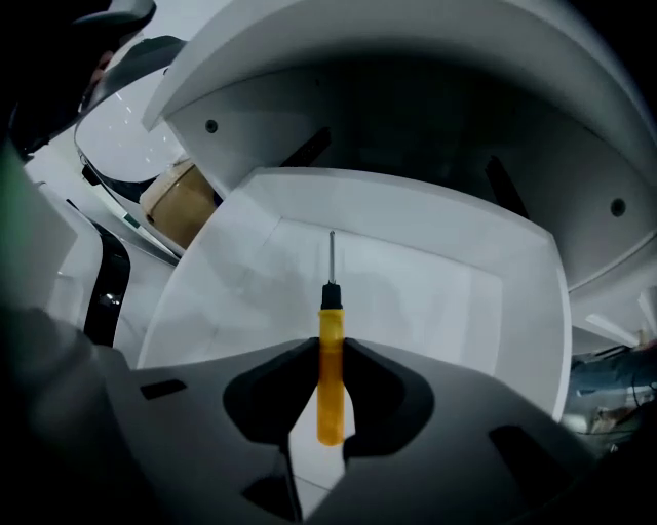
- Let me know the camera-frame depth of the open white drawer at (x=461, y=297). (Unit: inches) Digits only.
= 5.3
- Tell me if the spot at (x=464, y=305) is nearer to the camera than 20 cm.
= Yes
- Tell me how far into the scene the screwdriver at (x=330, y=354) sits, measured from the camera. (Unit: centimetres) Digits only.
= 9.9
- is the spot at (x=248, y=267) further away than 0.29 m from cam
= No
